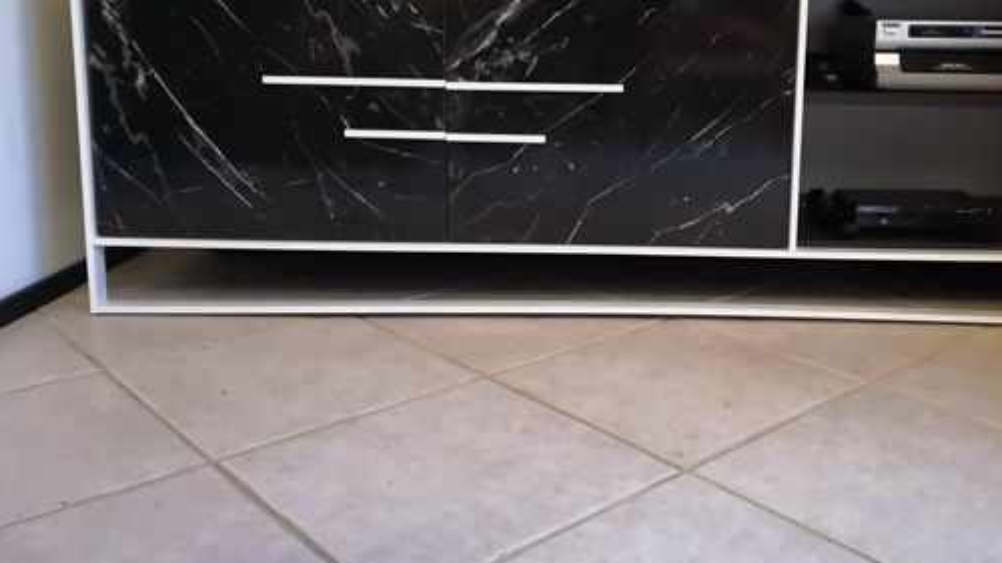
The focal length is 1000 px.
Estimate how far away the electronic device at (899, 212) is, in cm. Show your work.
Opposite edges: (806, 211), (995, 213)
Physical size ≈ 30.9 cm
Apparent size = sqrt((995 - 806)^2 + (213 - 211)^2) = 189 px
Distance = focal length * physical size / apparent size = 1000 * 30.9 / 189 = 163.5 cm
